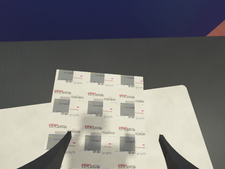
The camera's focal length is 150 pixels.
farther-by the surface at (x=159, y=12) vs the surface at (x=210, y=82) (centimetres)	30.3
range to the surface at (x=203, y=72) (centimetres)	41.4
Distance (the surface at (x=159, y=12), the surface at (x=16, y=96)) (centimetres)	67.8
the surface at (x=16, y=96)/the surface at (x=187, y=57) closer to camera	surface at (x=16, y=96)
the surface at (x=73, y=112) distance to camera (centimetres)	33.0
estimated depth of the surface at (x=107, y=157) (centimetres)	31.1
